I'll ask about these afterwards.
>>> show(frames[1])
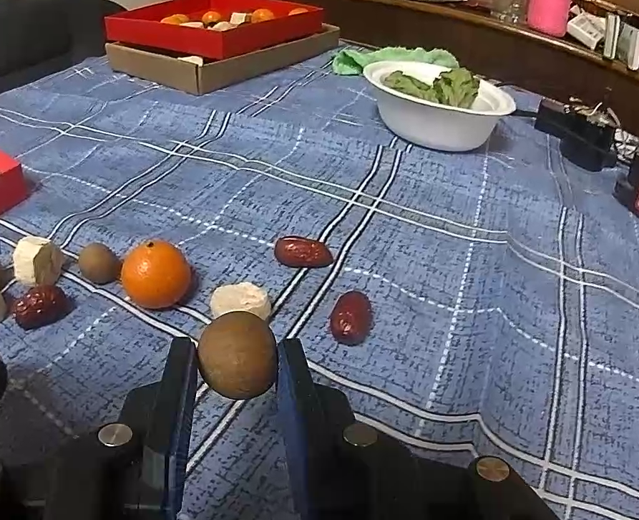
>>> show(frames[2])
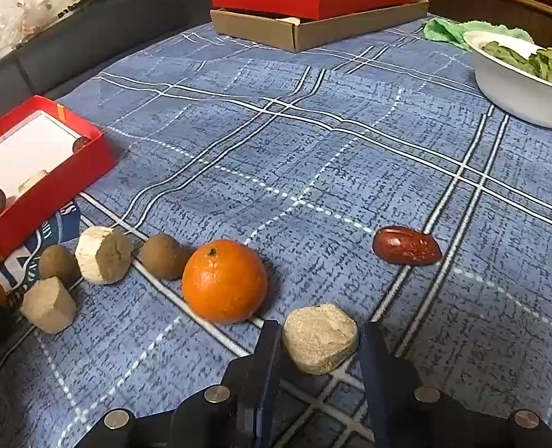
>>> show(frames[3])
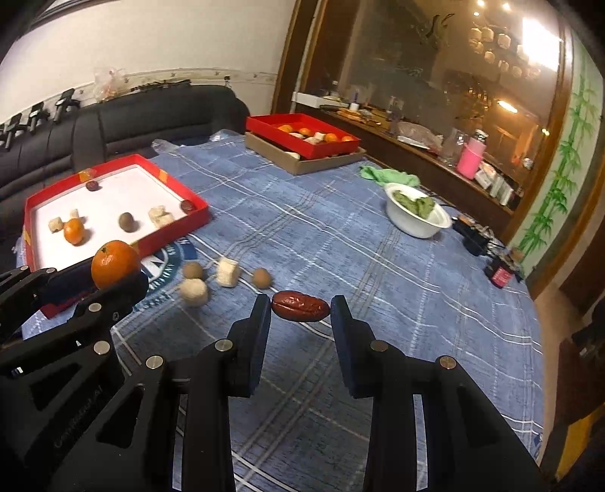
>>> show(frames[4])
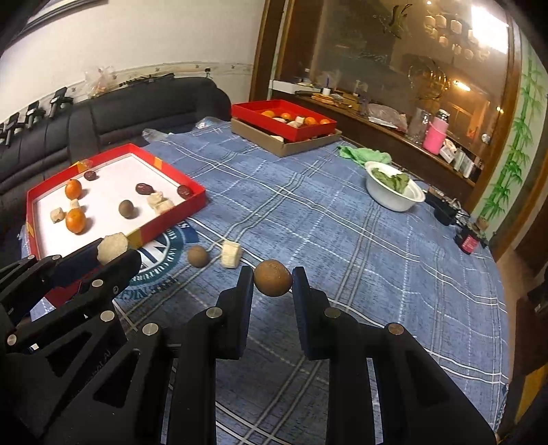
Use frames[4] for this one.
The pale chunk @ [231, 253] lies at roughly 22cm from the camera.
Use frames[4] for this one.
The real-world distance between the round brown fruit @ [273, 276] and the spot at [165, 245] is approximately 18cm.
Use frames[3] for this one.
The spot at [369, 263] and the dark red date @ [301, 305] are 22cm apart.
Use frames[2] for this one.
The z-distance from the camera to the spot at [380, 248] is 15cm.
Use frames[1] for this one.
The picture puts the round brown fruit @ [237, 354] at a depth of 11cm.
